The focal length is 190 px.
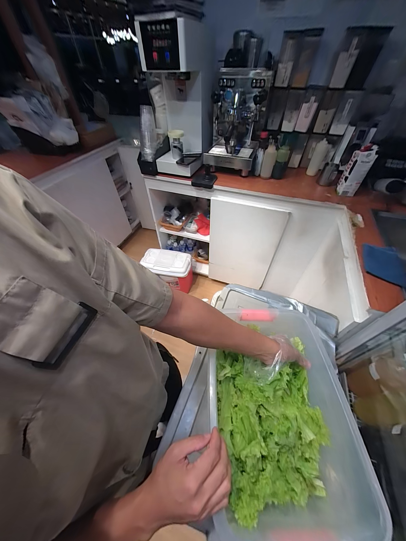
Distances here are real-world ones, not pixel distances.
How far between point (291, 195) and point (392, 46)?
73.4cm

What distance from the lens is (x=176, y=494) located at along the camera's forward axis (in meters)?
0.246

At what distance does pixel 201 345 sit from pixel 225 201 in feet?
3.072

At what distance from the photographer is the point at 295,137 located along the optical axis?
1088mm

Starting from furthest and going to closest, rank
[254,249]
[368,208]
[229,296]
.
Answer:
[254,249]
[368,208]
[229,296]

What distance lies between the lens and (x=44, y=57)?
46.17 inches

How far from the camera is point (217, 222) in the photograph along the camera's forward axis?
1260 mm

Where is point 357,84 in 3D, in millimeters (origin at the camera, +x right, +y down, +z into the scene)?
(721, -868, 871)

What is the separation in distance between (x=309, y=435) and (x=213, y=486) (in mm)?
251

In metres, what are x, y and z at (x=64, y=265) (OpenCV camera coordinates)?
(-0.121, -0.005, 0.163)

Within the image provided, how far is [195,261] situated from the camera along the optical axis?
172.2 cm

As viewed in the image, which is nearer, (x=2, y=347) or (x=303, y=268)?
(x=2, y=347)

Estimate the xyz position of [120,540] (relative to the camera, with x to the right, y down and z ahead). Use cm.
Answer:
(-10.5, 34.6, 23.9)

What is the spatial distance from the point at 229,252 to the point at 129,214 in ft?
4.704

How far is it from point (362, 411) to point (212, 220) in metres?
1.143

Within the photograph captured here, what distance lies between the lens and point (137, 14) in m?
0.702

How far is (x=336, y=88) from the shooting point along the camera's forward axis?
901 mm

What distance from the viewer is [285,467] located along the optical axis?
0.352 meters

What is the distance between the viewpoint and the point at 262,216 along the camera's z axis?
1.070 meters

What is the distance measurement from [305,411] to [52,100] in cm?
212.7

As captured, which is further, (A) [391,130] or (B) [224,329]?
(A) [391,130]

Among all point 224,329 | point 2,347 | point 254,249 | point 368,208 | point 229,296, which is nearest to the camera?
point 2,347

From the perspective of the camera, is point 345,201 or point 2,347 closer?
point 2,347
